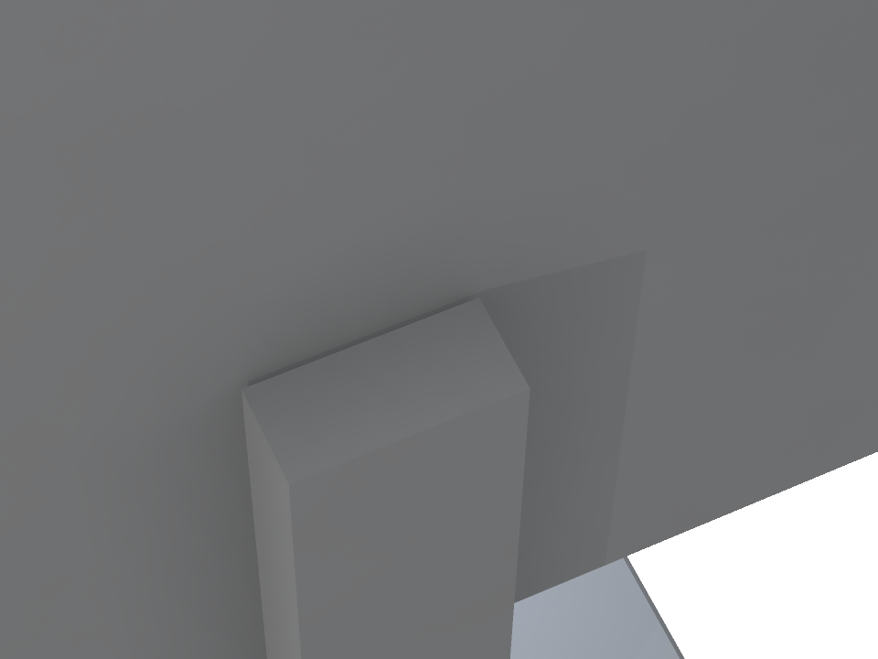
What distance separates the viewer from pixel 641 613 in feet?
2.802

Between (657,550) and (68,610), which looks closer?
(68,610)

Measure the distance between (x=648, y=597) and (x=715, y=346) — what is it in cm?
21.0

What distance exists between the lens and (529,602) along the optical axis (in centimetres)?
85.6

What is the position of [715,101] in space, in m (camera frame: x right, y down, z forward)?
(0.057, -0.047, 0.575)

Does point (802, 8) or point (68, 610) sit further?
point (68, 610)

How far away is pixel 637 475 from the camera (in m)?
0.703

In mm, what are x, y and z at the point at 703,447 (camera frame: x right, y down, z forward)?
(67, 30, 706)

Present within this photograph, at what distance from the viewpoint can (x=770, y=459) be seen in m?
0.731

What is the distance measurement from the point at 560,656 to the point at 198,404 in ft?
0.957

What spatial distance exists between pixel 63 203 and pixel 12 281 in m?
0.022

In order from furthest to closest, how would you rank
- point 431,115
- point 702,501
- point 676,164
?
point 702,501 > point 676,164 > point 431,115

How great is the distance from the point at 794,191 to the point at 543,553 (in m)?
0.140

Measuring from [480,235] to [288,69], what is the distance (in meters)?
0.088

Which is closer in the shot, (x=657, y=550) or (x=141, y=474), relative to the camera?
(x=141, y=474)

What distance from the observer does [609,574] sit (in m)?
0.861

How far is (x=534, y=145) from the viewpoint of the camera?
55.8 centimetres

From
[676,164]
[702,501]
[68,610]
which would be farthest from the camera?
[702,501]

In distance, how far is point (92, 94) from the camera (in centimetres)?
48.2

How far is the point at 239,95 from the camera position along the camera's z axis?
0.501 m

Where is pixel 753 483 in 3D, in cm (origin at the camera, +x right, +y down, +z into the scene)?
(8.4, 4.1, 73.8)

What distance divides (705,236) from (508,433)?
6.7 cm

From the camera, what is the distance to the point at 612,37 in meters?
0.539
